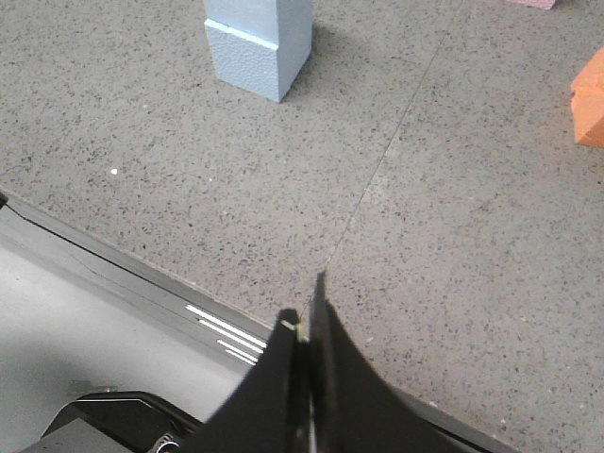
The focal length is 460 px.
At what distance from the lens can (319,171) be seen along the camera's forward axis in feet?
1.169

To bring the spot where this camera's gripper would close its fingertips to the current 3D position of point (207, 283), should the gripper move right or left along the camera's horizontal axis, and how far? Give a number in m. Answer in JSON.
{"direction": "left", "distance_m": 0.066}

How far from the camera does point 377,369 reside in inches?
11.66

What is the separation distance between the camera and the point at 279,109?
0.380 m

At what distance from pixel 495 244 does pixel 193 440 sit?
0.309m

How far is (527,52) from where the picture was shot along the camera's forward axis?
1.336ft

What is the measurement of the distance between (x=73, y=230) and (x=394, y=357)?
0.805 ft

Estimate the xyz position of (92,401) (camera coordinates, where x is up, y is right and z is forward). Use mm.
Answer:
(-399, -444, 1006)

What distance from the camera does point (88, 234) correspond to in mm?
336

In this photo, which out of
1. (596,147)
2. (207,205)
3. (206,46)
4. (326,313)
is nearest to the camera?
(326,313)

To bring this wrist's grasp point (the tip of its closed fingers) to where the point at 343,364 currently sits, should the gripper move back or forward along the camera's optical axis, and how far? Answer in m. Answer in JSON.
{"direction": "back", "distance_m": 0.031}

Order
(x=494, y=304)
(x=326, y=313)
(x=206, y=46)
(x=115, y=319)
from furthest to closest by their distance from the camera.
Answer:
1. (x=115, y=319)
2. (x=206, y=46)
3. (x=494, y=304)
4. (x=326, y=313)

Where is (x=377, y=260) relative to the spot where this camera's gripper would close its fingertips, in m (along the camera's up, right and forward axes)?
(0.000, 0.052, 0.210)

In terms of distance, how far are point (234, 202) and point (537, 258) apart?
219 mm

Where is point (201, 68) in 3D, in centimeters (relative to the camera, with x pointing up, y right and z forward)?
(12.5, -8.3, 39.7)

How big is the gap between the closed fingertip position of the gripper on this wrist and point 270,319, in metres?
0.197

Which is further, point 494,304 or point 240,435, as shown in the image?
point 494,304

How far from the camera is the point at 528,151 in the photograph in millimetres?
365

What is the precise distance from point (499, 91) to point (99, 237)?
1.102 feet

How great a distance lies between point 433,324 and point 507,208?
107mm

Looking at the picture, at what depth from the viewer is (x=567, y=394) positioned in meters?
0.290

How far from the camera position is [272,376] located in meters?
0.082

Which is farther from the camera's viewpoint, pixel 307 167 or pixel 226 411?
pixel 307 167

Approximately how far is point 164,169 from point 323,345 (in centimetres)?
29.2

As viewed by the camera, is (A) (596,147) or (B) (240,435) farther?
(A) (596,147)

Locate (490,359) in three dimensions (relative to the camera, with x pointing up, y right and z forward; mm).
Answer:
(-92, 122, 299)

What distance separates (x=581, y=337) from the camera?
1.002 ft
